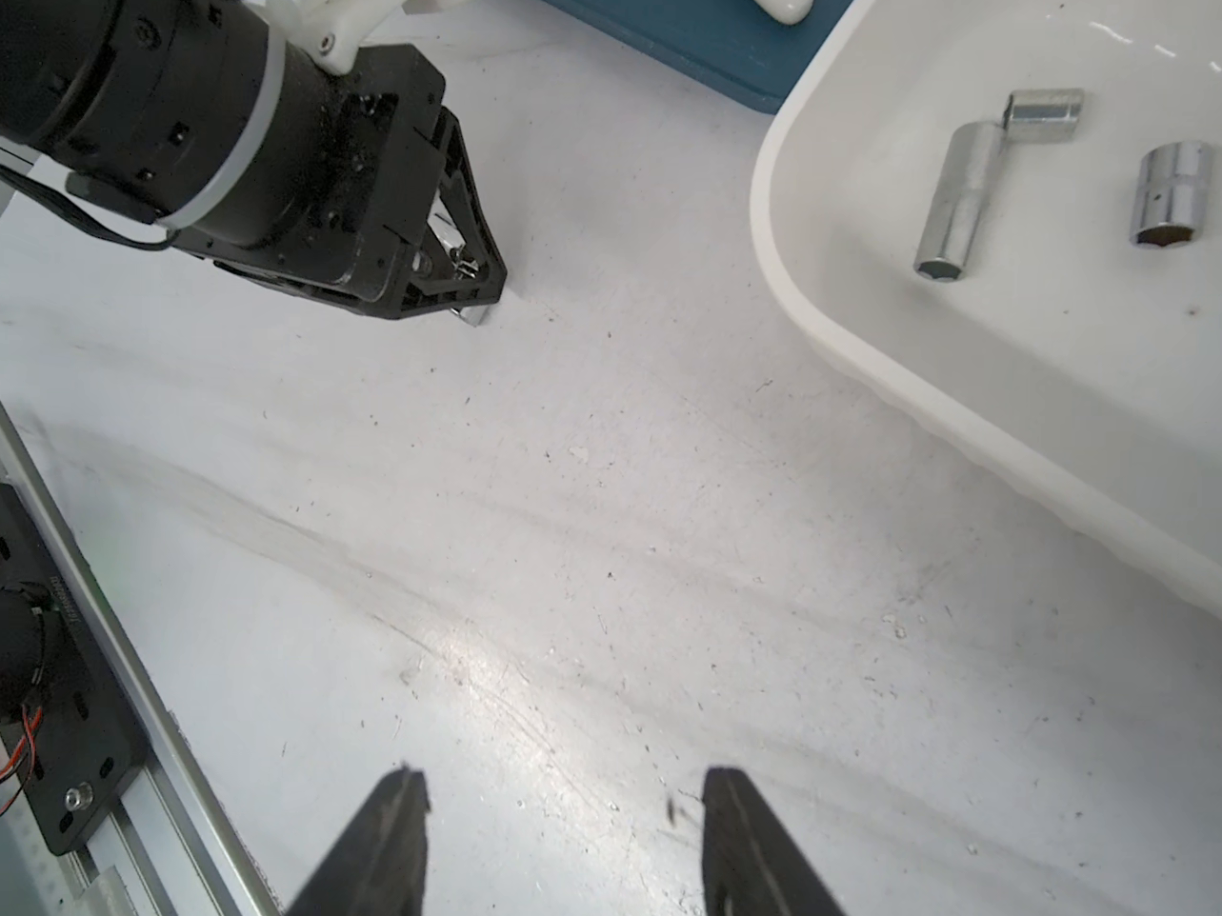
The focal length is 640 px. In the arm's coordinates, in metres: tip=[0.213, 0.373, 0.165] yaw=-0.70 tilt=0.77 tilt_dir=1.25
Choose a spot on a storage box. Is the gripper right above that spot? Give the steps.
Storage box: pixel (1108, 382)
Where the gripper would land: (709, 690)
Gap right in the image ≈ 0.130 m
Gap up in the image ≈ 0.094 m
Image right, in the arm's axes = (cos(yaw), sin(yaw)) = (cos(-0.70), sin(-0.70)) = (0.765, -0.644)
Image up, in the arm's axes = (-sin(yaw), cos(yaw)) = (0.644, 0.765)
Move = gap right · image right + gap up · image up = 0.130 · (0.765, -0.644) + 0.094 · (0.644, 0.765) = (0.160, -0.012) m
Goal = tip + move = (0.213, 0.373) + (0.160, -0.012) = (0.373, 0.361) m
Distance to move = √(0.160² + (-0.012)²) = 0.160 m
Lined up (within 0.02 m)? 0.160 ≥ 0.02, so no
